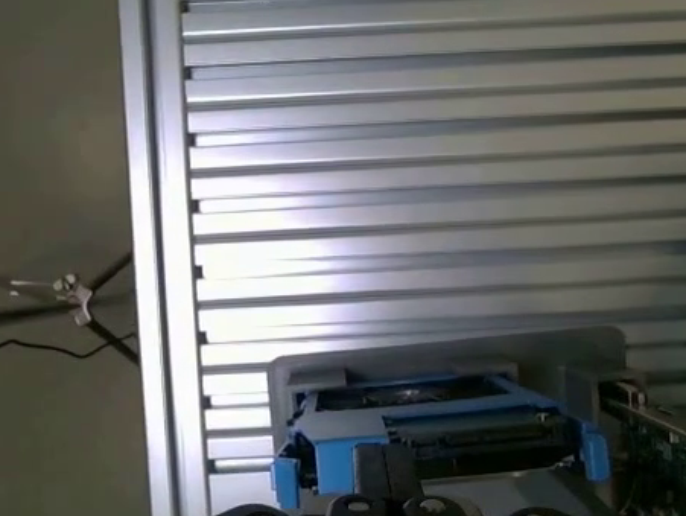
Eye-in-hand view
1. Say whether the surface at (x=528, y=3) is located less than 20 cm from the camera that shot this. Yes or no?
no
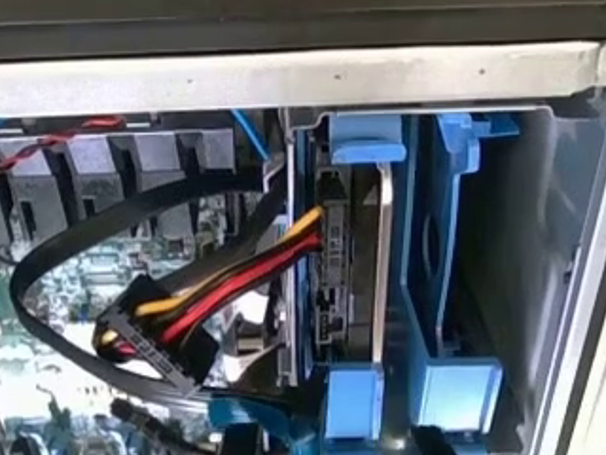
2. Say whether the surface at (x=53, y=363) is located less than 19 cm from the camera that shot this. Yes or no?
no
